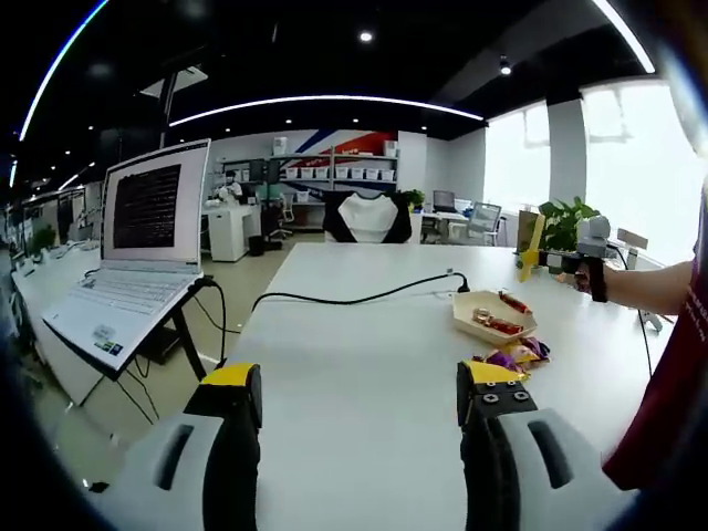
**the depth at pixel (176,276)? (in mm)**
309 millimetres.

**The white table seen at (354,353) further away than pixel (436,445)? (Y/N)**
Y.

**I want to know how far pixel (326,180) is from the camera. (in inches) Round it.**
185 inches.

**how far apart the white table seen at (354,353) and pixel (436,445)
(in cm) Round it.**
20 centimetres.

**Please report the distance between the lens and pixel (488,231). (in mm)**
2476 millimetres.

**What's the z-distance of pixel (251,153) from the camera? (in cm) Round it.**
452 centimetres.

